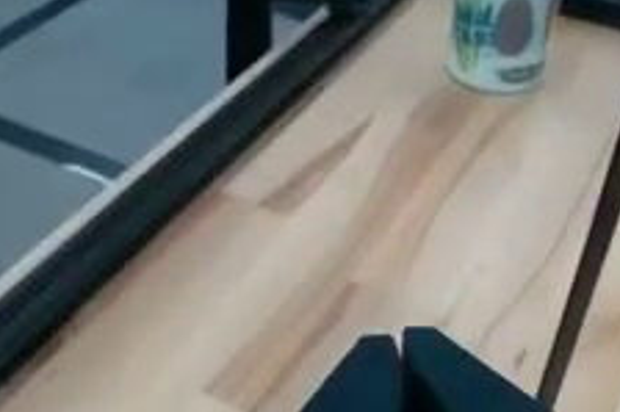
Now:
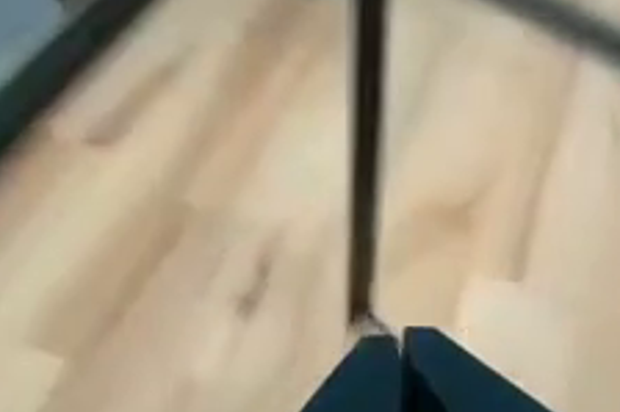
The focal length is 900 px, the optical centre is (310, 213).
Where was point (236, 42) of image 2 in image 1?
[403, 128]
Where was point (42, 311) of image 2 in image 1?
[218, 362]
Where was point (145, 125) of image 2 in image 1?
[316, 197]
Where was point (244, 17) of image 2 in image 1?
[411, 105]
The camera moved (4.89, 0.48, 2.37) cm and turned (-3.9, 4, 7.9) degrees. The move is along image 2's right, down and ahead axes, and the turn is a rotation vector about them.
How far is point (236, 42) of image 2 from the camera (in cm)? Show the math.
In image 1: (403, 128)
Lens distortion: small
Corrected for the turn = (403, 128) rotated by (3.9, -4, -7.9) degrees = (324, 59)
Parallax in x = 324 - 236 = 88 px
Pixels from centre = 324 - 310 = 14 px
Depth = (focal length * move right - pixels from centre * move ahead) / parallax = (900 * 4.89 - 14 * 2.37) / 88 = (4401 - 33.18) / 88 = 4367.82 / 88 = 49.6 cm
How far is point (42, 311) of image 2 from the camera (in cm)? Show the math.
In image 1: (218, 362)
Lens distortion: small
Corrected for the turn = (218, 362) rotated by (3.9, -4, -7.9) degrees = (173, 316)
Parallax in x = 173 - 42 = 131 px
Pixels from centre = 173 - 310 = -137 px
Depth = (focal length * move right - pixels from centre * move ahead) / parallax = (900 * 4.89 - (-137) * 2.37) / 131 = (4401 - (-324.69)) / 131 = 4725.69 / 131 = 36.1 cm
